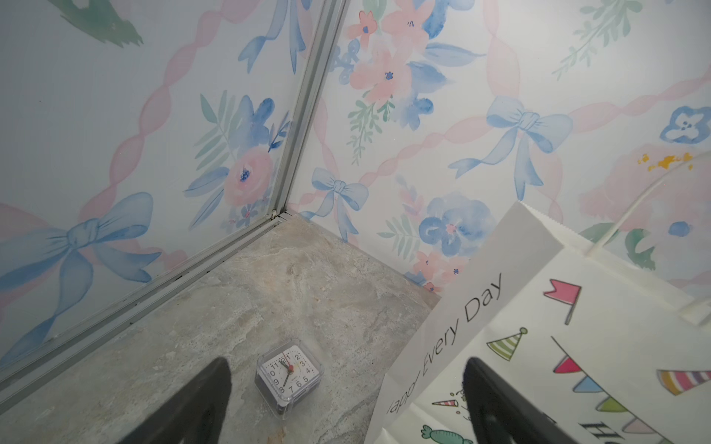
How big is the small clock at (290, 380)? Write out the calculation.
Real size ~ 6.1 cm
Edge pixels: (266, 353), (304, 396)
Size in the image = sqrt((304 - 266)**2 + (396 - 353)**2) = 57 px
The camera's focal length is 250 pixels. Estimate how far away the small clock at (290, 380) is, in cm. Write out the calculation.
Depth = focal length * real size / size in the image = 250 * 6.1 / 57 = 26.8 cm
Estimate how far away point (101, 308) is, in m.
0.306
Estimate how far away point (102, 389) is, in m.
0.223
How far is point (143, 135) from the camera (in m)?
0.262
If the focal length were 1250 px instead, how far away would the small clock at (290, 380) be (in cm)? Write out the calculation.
Depth = focal length * real size / size in the image = 1250 * 6.1 / 57 = 133.8 cm
